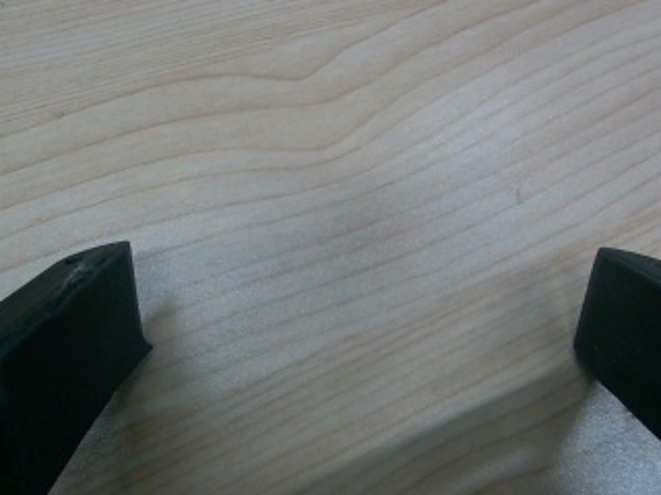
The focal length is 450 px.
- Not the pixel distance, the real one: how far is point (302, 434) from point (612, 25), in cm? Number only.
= 14.9
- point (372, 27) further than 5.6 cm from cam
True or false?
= true
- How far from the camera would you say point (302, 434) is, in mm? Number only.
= 88
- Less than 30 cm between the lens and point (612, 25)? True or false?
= true
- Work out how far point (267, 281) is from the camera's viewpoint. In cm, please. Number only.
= 10.1
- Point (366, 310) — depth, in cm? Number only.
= 9.9
